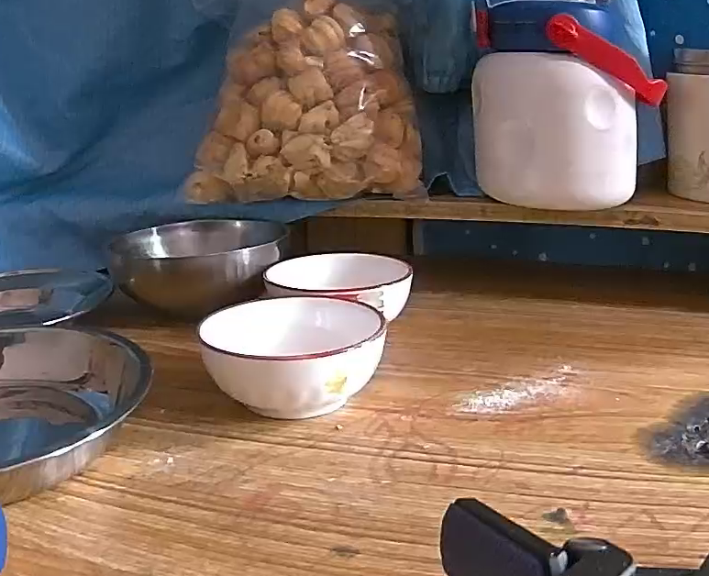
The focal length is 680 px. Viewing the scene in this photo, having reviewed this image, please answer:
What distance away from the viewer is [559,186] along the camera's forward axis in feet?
1.356

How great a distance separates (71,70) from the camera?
0.525 meters

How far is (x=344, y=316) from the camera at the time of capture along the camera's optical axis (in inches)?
13.60

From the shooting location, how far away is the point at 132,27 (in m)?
0.522

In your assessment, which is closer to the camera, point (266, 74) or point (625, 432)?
point (625, 432)

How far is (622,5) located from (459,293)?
0.809 feet

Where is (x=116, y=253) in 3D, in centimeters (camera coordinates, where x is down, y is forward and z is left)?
(-2.5, 45.0, 16.3)

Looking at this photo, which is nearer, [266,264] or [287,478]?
[287,478]

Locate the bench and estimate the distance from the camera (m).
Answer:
(399,528), 0.223 m

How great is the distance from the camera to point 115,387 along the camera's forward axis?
29.1 cm

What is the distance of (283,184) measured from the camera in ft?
1.495

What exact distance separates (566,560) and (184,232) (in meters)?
0.430

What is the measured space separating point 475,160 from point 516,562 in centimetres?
39.3

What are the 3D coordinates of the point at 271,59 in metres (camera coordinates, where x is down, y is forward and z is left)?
(-0.162, 0.458, 0.053)

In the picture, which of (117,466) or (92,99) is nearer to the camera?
(117,466)

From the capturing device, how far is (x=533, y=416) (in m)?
0.300

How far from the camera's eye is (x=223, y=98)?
0.473m

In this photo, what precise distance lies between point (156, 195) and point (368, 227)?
17.8cm
